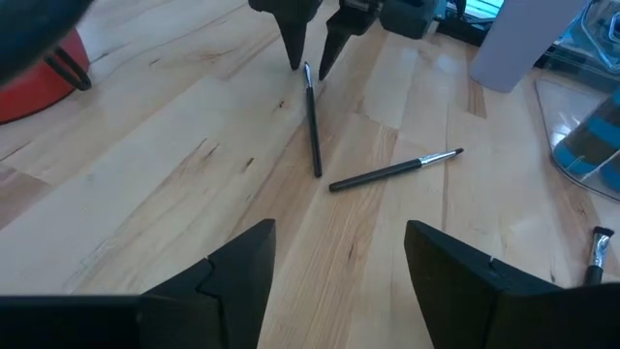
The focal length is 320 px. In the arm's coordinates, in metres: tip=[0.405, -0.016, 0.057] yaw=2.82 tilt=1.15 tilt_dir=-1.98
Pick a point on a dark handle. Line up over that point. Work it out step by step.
Dark handle: pixel (80, 82)
Spot straight below the gripper: (304, 311)
Error right in the image ≈ -0.164 m
Error up in the image ≈ 0.133 m
Image right, in the arm's axes = (cos(yaw), sin(yaw)) = (cos(2.82), sin(2.82)) = (-0.949, 0.316)
Image up, in the arm's axes = (-sin(yaw), cos(yaw)) = (-0.316, -0.949)
Move = error right × image right + error up × image up = -0.164 × (-0.949, 0.316) + 0.133 × (-0.316, -0.949) = (0.114, -0.178) m
Goal = tip + move = (0.405, -0.016) + (0.114, -0.178) = (0.519, -0.194) m
Length of the move = √(0.114² + (-0.178)²) = 0.211 m
Lined up before moving (within 0.02 m)? 0.211 ≥ 0.02, so no
